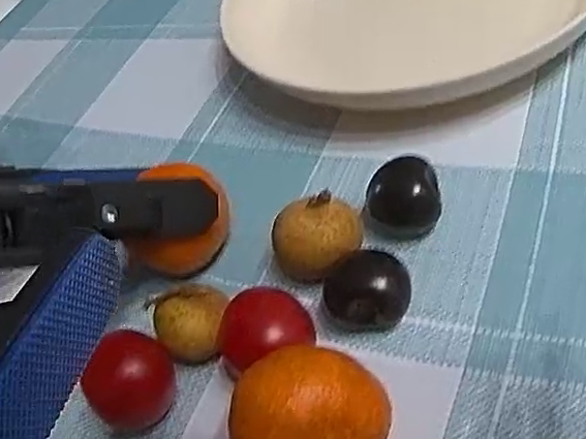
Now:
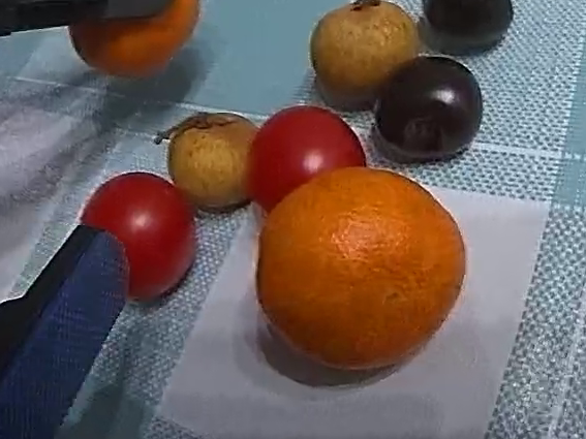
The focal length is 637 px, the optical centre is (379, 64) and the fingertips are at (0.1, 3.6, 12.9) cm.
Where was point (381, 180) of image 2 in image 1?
[326, 357]
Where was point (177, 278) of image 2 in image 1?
[160, 414]
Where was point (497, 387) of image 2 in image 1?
out of view
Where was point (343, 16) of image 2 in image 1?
[299, 210]
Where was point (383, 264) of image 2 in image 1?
[324, 421]
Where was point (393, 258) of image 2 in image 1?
[331, 417]
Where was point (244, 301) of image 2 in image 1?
[216, 436]
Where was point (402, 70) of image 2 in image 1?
[346, 261]
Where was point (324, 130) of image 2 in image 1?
[282, 309]
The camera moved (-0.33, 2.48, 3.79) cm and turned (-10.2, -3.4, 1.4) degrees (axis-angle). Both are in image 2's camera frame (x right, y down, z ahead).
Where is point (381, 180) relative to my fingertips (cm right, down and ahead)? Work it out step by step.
Match in image 1: (326, 357)
Lens distortion: too large to triangulate
Depth by eye ≈ 12.4 cm
Right of the camera = (x - centre x) * depth / focal length = (381 - 379) * 12.4 / 637 = 0.0 cm
Down from the camera = (y - centre y) * depth / focal length = (180 - 64) * 12.4 / 637 = 2.3 cm
From the fingertips = (right, down, depth) - fingertips = (0.0, 2.3, 12.4) - (0.1, 3.6, 12.9) = (-0.1, -1.3, -0.5) cm
Would closing now pinch that exact spot? maybe
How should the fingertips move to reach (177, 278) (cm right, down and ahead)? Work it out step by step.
Match in image 1: (160, 414)
Lens distortion: too large to triangulate
Depth by eye ≈ 15.2 cm
Right of the camera ≈ -5.2 cm
Down from the camera ≈ 5.5 cm
From the fingertips = (right, down, depth) - fingertips = (-5.2, 5.5, 15.2) - (0.1, 3.6, 12.9) = (-5.3, 1.9, 2.3) cm
Would closing now pinch that exact spot? no
